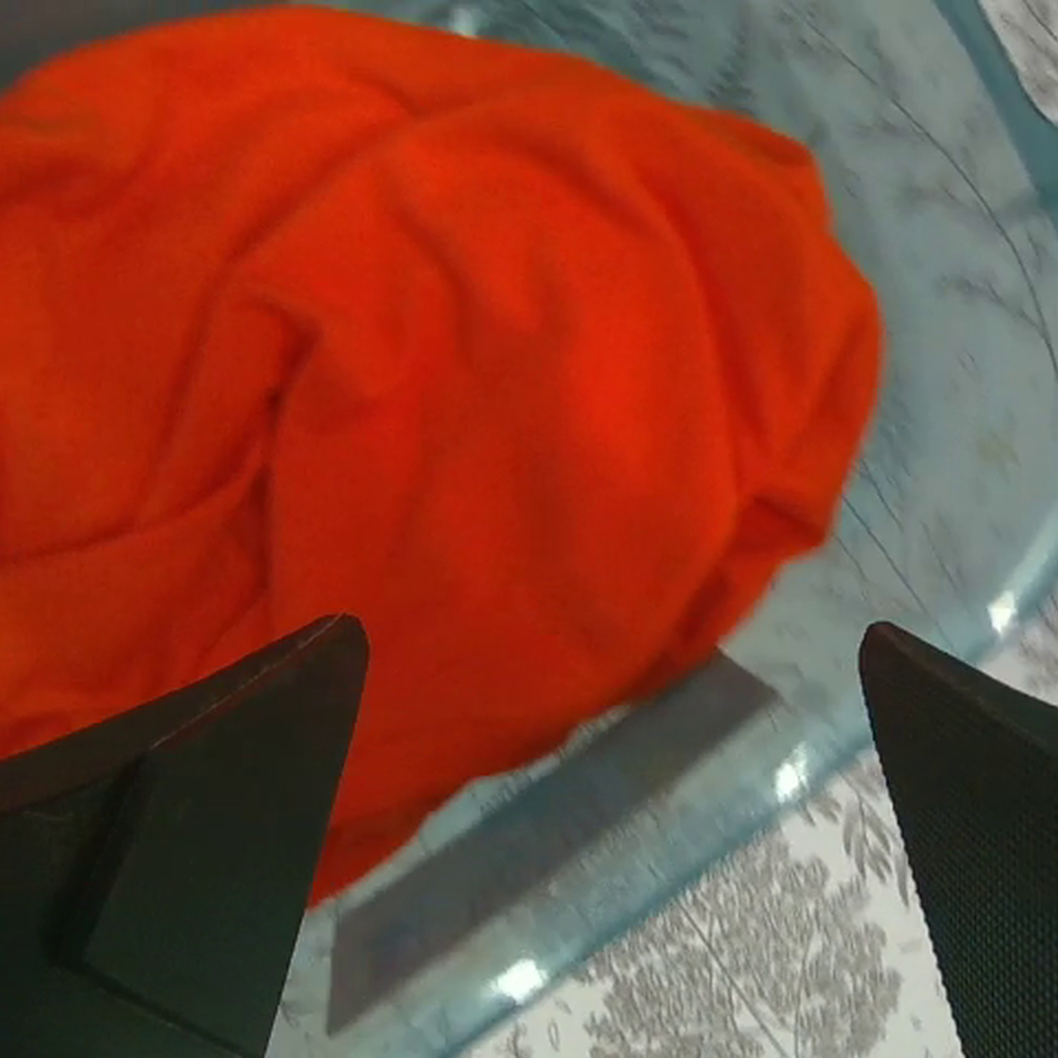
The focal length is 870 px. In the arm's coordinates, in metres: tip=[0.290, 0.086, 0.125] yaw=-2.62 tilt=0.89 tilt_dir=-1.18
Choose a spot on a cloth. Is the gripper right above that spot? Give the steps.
Cloth: at (461, 342)
Where the gripper would land: (564, 608)
Gap right in the image ≈ -0.026 m
Gap up in the image ≈ 0.068 m
Image right, in the arm's axes = (cos(yaw), sin(yaw)) = (cos(-2.62), sin(-2.62)) = (-0.867, -0.498)
Image up, in the arm's axes = (-sin(yaw), cos(yaw)) = (0.498, -0.867)
Move = gap right × image right + gap up × image up = -0.026 × (-0.867, -0.498) + 0.068 × (0.498, -0.867) = (0.056, -0.046) m
Target = tip + move = (0.290, 0.086) + (0.056, -0.046) = (0.346, 0.040) m
Length of the move = √(0.056² + (-0.046)²) = 0.072 m
Lined up (within 0.02 m)? 0.072 ≥ 0.02, so no
